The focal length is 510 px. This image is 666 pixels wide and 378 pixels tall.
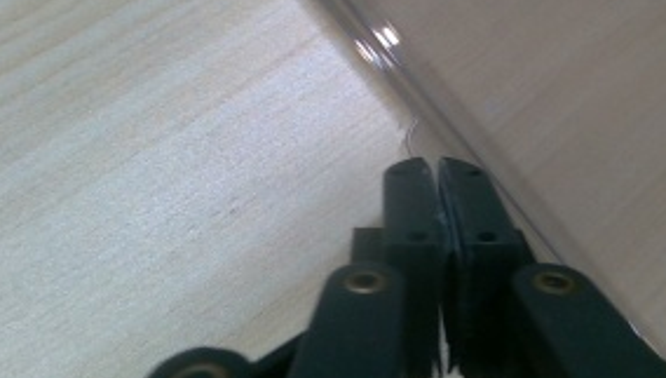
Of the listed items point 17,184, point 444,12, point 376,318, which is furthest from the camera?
point 444,12

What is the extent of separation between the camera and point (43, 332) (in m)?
0.111

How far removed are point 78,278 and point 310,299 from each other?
4.9 centimetres

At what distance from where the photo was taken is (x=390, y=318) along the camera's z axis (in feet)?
0.207

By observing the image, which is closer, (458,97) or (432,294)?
(432,294)

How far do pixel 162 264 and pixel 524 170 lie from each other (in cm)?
9.1

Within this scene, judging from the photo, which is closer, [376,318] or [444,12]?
[376,318]

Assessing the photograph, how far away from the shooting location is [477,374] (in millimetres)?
78

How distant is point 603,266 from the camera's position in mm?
129

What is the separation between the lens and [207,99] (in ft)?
0.402

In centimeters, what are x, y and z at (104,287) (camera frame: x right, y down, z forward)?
(-4.8, 2.1, 11.3)

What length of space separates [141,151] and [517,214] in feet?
0.303

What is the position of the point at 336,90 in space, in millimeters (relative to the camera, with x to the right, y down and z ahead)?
(1, -25, 127)

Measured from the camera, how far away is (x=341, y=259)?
12.0 centimetres

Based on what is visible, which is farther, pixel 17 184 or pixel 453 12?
pixel 453 12

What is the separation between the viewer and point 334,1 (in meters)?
0.131

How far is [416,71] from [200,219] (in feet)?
0.213

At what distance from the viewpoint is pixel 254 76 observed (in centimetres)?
12.5

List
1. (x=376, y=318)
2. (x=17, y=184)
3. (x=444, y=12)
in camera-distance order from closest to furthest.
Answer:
(x=376, y=318) < (x=17, y=184) < (x=444, y=12)

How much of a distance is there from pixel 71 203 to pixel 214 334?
0.042 m

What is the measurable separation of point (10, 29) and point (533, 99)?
128mm

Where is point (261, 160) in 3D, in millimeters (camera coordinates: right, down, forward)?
(-16, -7, 122)

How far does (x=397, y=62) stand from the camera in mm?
131
